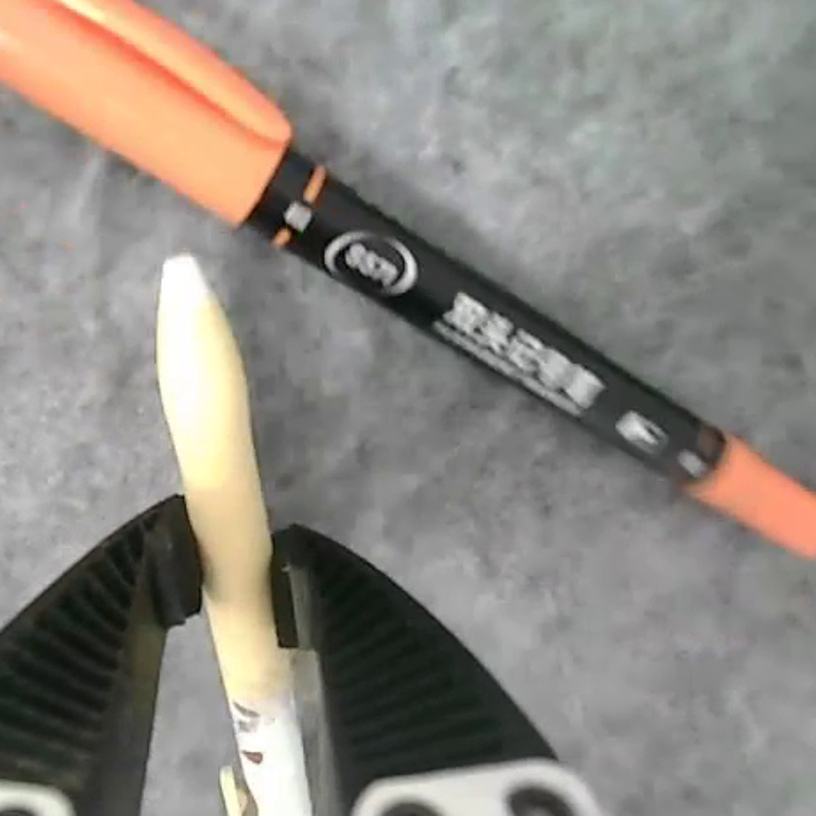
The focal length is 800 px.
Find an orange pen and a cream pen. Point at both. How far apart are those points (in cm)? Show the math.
Orange pen: at (384, 272), depth ≈ 9.8 cm
Cream pen: at (204, 391), depth ≈ 10.5 cm
Offset across the image ≈ 2.7 cm
Depth offset = 10.5 − 9.8 = 0.7 cm
Distance = √(offset across the image² + depth offset²) = √(2.7² + 0.7²) = 2.8 cm
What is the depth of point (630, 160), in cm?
10.3
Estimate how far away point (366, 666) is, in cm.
9.4
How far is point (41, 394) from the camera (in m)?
0.119
